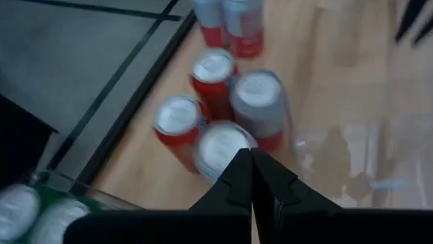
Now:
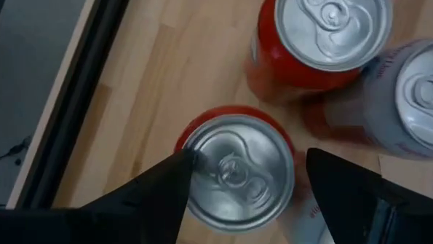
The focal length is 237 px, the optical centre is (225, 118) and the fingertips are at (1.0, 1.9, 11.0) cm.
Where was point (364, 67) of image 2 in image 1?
[228, 80]
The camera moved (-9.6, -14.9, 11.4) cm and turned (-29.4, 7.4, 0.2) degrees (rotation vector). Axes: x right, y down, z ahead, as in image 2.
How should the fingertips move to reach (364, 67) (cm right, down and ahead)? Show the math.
Match in image 1: (228, 80)
Lens distortion: small
With the camera's turn undone = (228, 80) rotated by (29.4, -7.4, -0.2) degrees = (193, -72)
Shift in x = 193 - 364 = -171 px
Pixels from centre = 193 - 225 = -32 px
Depth = (focal length · move right - pixels from centre · move ahead) / shift = (237 · (-9.6) - (-32) · 11.4) / (-171) = (-2275.2 - (-364.8)) / (-171) = -1910.4 / (-171) = 11.2 cm
Right of the camera ≈ 6.7 cm
Down from the camera ≈ -2.5 cm
From the fingertips = (right, down, depth) - fingertips = (6.7, -2.5, 11.2) - (1.0, 1.9, 11.0) = (5.7, -4.4, 0.2) cm
Between the fingers? no
